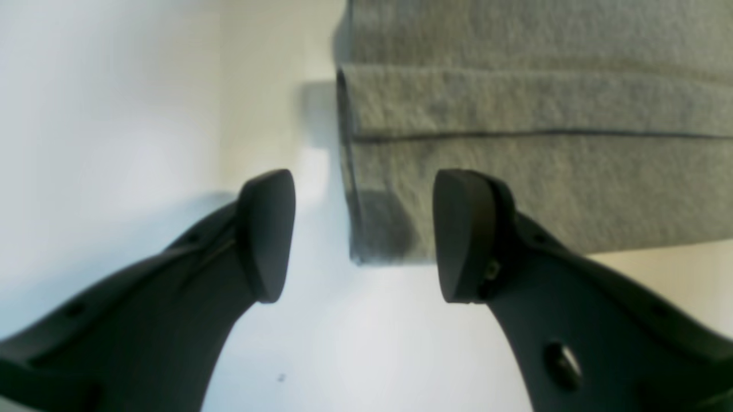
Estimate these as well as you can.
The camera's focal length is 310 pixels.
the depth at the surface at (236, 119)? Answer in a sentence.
The distance between the lens and the surface at (236, 119) is 14.0 cm.
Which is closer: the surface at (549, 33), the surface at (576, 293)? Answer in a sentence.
Of the surface at (549, 33) and the surface at (576, 293), nearest the camera position is the surface at (576, 293).
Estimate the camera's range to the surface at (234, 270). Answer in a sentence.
Relative to the camera, the surface at (234, 270) sits at a depth of 8.1 cm.
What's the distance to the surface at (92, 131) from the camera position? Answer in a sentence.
The distance between the lens and the surface at (92, 131) is 13.3 cm.
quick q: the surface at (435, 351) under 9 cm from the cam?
No.
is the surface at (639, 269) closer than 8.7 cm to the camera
No.
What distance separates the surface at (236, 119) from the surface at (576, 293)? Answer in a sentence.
Measured in 3D, the distance from the surface at (236, 119) to the surface at (576, 293) is 14.1 cm.
